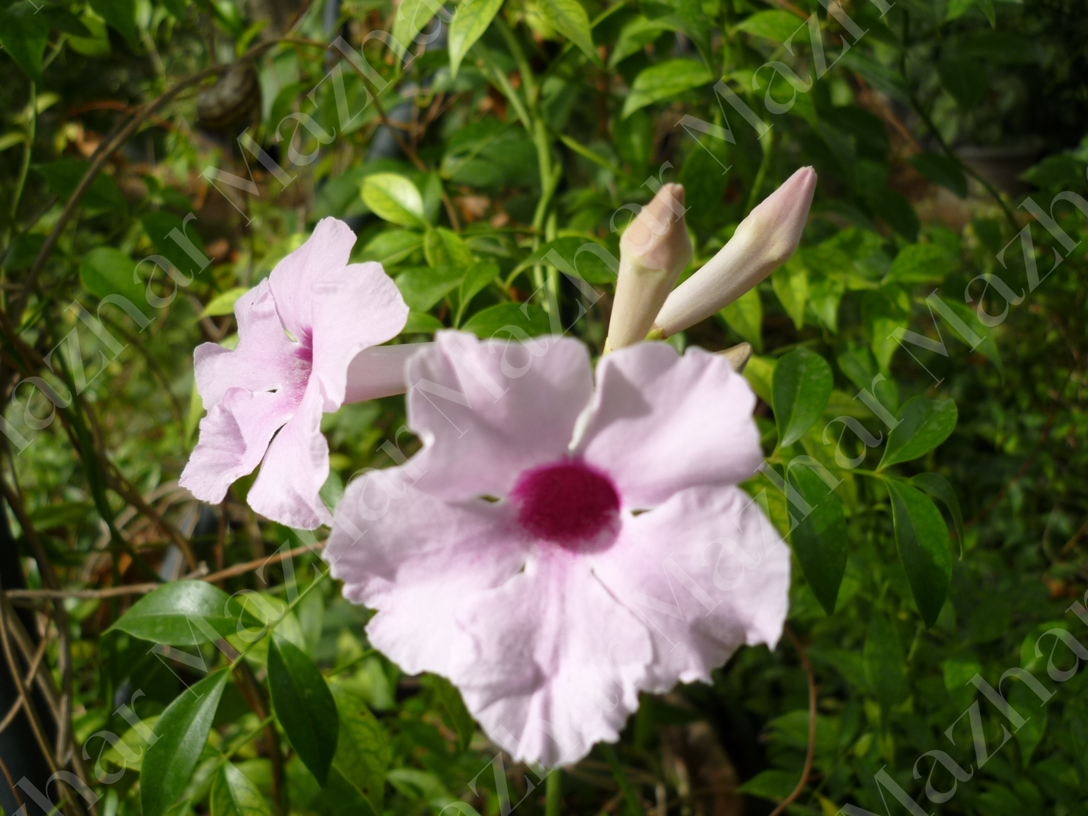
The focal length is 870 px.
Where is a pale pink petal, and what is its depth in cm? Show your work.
Position in the image: (551, 661)
Edge pixels: (551, 547), (553, 765)
Span in the image = sqrt((553 - 551)^2 + (765 - 547)^2) = 218 px
True span: about 3.4 cm
Distance from the camera = focal length * true span / span in the image = 870 * 3.4 / 218 = 13.6 cm
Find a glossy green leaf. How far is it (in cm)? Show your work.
Position in the image: (304, 706)
Edge pixels: (278, 636), (328, 778)
Span in the image = sqrt((328 - 278)^2 + (778 - 636)^2) = 151 px
True span: about 3.0 cm
Distance from the camera = focal length * true span / span in the image = 870 * 3.0 / 151 = 17.3 cm
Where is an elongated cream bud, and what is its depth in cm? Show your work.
Position in the image: (743, 257)
Edge pixels: (661, 335), (815, 183)
Span in the image = sqrt((815 - 661)^2 + (335 - 183)^2) = 216 px
True span: about 4.0 cm
Distance from the camera = focal length * true span / span in the image = 870 * 4.0 / 216 = 16.1 cm
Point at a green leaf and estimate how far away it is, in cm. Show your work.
Position in the image: (819, 536)
Edge pixels: (809, 468), (831, 614)
Span in the image = sqrt((831 - 809)^2 + (614 - 468)^2) = 148 px
True span: about 2.7 cm
Distance from the camera = focal length * true span / span in the image = 870 * 2.7 / 148 = 15.9 cm
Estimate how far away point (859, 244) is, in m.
0.241
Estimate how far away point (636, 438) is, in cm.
13.5
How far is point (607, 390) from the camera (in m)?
0.131
